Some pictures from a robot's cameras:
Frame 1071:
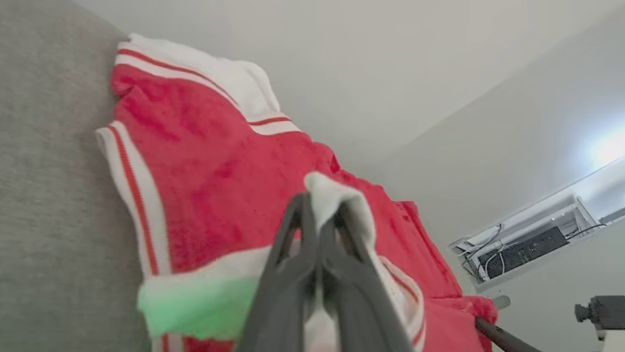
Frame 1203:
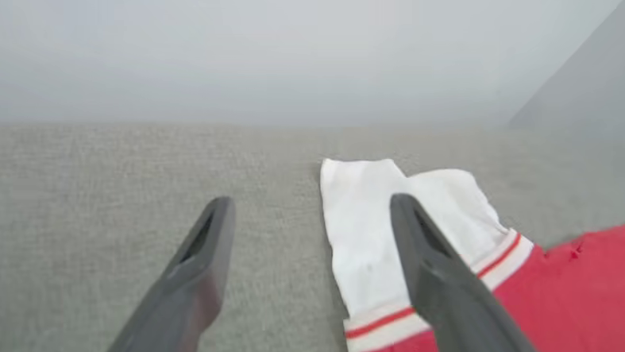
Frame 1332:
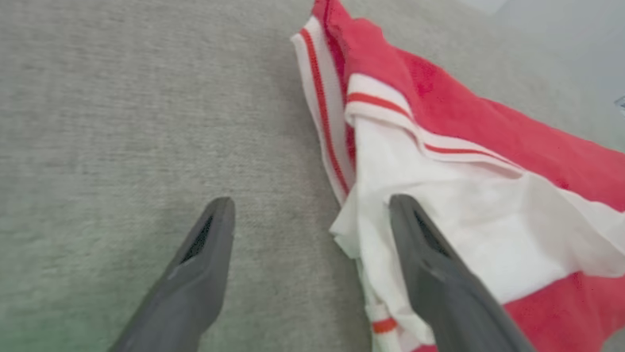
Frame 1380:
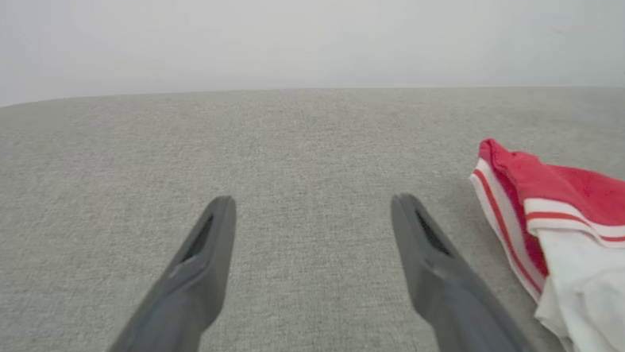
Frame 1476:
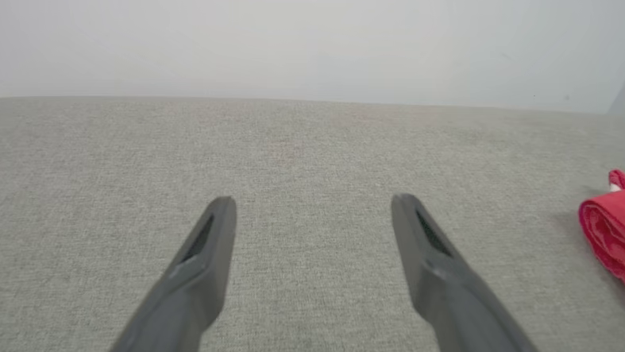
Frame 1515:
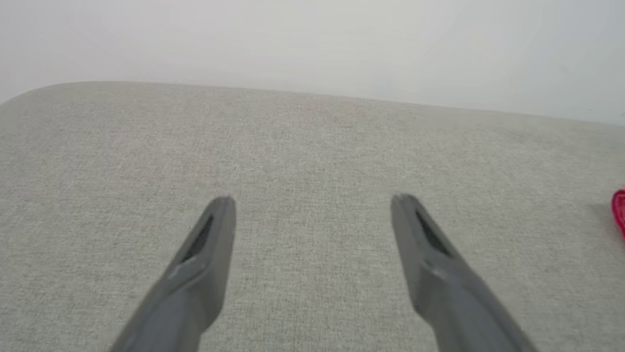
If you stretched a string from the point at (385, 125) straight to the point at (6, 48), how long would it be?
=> 607mm
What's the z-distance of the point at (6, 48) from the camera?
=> 595mm
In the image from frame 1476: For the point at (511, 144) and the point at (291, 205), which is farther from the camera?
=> the point at (511, 144)
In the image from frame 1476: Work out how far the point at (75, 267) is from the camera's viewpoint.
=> 221mm
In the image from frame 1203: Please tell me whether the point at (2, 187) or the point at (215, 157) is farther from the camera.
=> the point at (215, 157)
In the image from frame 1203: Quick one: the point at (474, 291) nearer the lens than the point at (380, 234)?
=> yes
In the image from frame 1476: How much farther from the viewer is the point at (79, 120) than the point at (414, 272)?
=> 266mm
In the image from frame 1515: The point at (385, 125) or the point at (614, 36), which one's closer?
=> the point at (385, 125)
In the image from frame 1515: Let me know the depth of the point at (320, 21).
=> 574mm
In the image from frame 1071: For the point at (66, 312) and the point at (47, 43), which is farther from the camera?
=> the point at (47, 43)
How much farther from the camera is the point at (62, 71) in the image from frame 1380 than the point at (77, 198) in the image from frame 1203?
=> 306mm
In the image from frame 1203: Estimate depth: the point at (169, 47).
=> 362mm
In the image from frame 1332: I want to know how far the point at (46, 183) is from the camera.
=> 108mm
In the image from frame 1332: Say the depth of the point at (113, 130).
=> 124mm
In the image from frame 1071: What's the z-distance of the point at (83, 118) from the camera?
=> 174mm
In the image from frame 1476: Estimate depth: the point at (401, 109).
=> 422mm
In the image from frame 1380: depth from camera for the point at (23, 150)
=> 317mm
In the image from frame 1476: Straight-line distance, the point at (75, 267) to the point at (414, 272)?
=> 206mm
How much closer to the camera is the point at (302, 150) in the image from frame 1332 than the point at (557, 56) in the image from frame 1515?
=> 455mm
